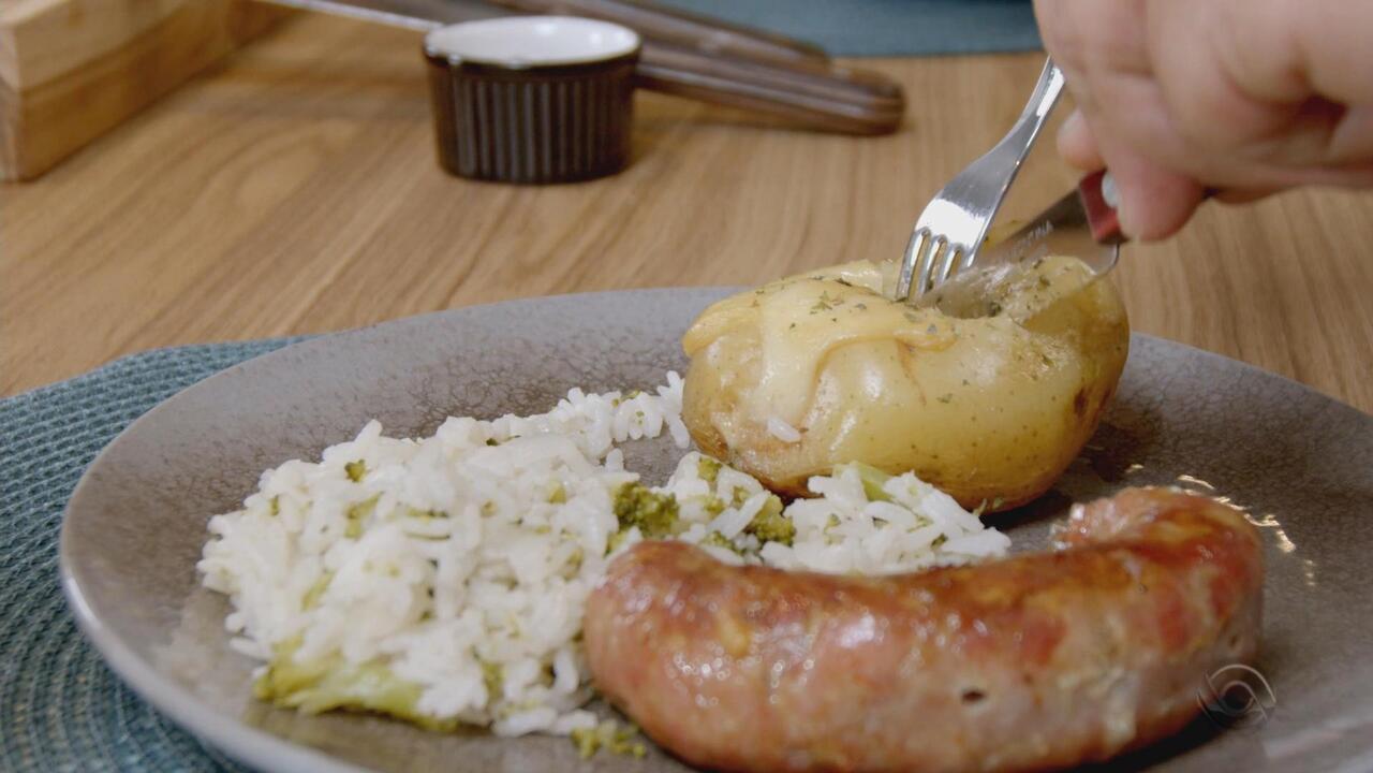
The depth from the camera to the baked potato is 18.6 inches.
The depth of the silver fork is 20.1 inches.
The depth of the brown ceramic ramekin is 28.0 inches.
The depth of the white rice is 16.7 inches.
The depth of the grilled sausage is 15.1 inches.
